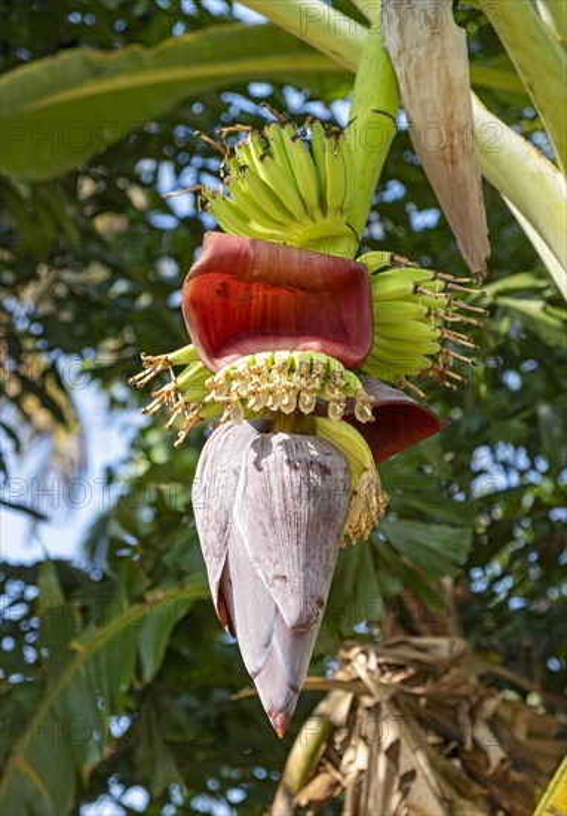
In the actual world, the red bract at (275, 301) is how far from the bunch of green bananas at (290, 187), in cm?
I get 18 centimeters.
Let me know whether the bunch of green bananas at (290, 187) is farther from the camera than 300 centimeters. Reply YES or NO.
NO.
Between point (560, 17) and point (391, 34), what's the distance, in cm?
My estimate is 42 centimeters.
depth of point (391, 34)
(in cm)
Roughly 223 centimeters.
